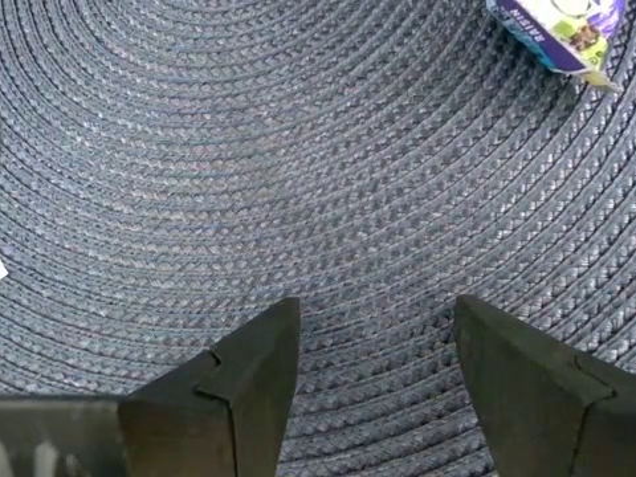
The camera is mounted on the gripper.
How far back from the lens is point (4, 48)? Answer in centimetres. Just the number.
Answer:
15.7
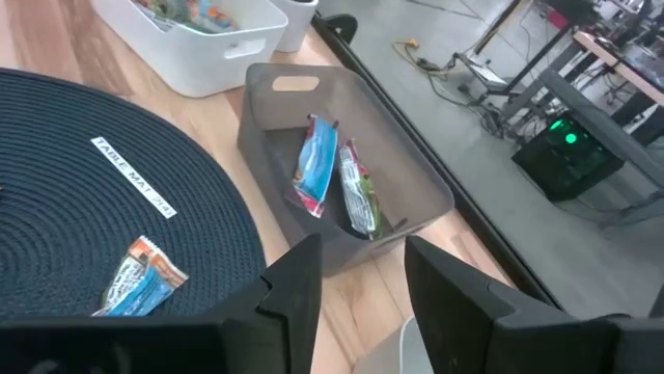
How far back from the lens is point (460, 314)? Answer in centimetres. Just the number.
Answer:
6.9
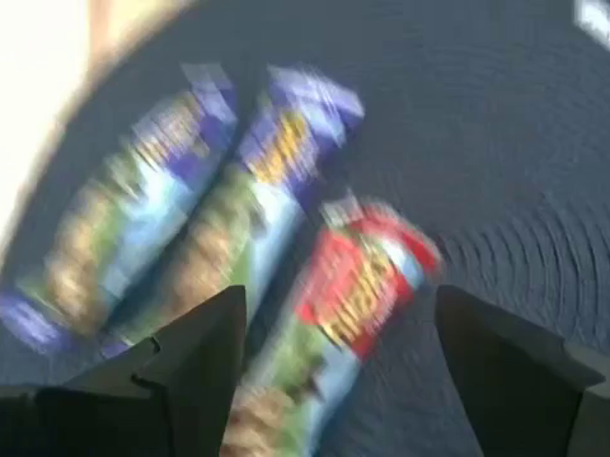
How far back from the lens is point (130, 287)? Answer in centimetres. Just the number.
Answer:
17.1
